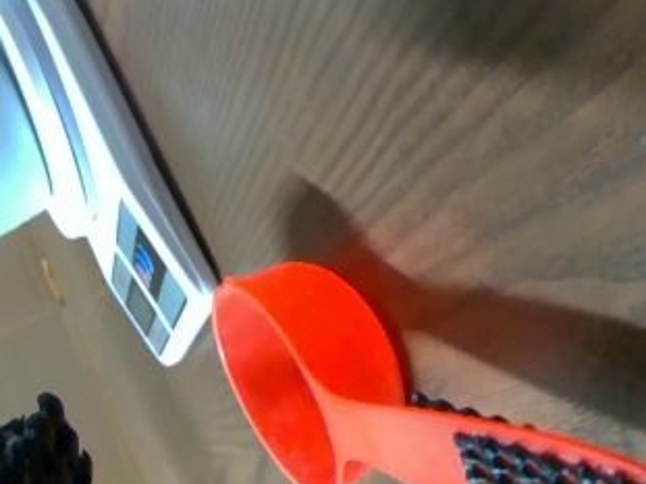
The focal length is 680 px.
Looking through the camera, the spot at pixel [127, 381] is about 29 in away.
Seen from the camera, the spot at pixel [437, 102] lies at a depth of 5 in.
The range from the camera to the spot at pixel [412, 44] is 5 in.
Between the spot at pixel [582, 32] and the spot at pixel [314, 206], the more distant from the lens is the spot at pixel [314, 206].
Along the camera's viewing axis, the spot at pixel [563, 156] is 4 in out.
Relative to the camera, the spot at pixel [617, 262] sits at a depth of 4 in.
